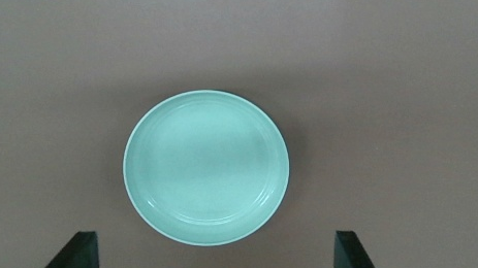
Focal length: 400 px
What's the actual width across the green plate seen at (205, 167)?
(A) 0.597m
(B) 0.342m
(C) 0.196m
(C) 0.196m
